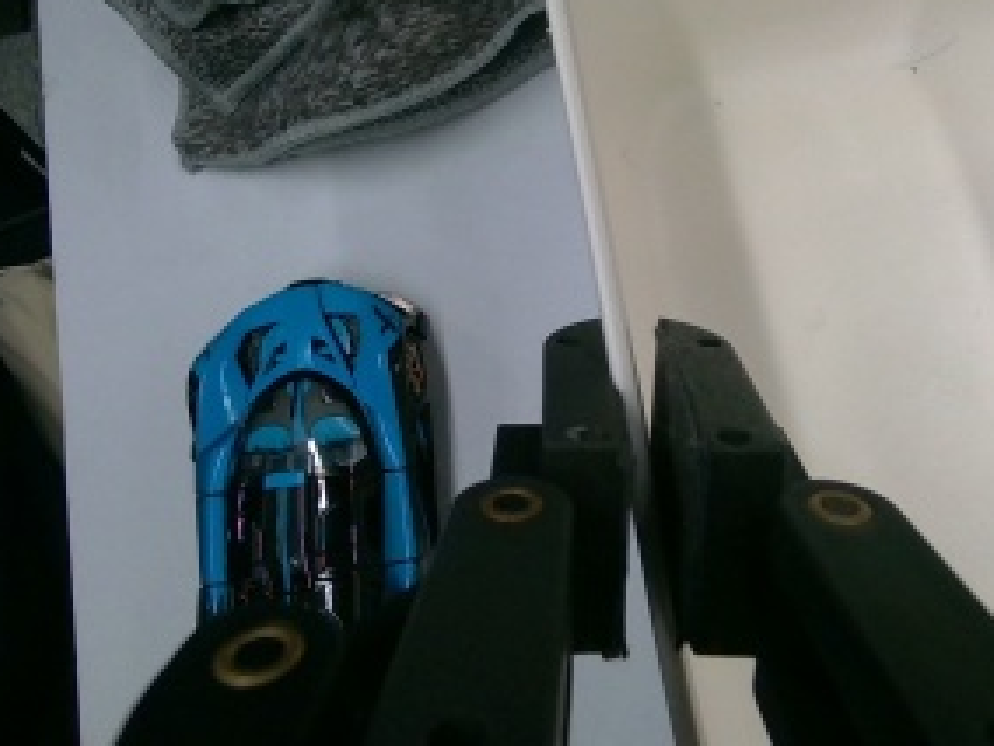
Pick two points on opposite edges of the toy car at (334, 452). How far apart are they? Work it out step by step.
Real size ≈ 6.7 cm
Endpoints: (196, 460), (430, 448)
Size in pixels = sqrt((430 - 196)^2 + (460 - 448)^2) = 234 px
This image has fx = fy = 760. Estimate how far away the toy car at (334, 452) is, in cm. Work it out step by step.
Depth = focal length * real size / size in pixels = 760 * 6.7 / 234 = 21.8 cm
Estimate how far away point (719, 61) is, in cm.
24.2
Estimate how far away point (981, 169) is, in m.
0.235
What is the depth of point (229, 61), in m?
0.251
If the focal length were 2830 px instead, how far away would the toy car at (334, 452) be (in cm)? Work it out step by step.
Depth = focal length * real size / size in pixels = 2830 * 6.7 / 234 = 81.0 cm
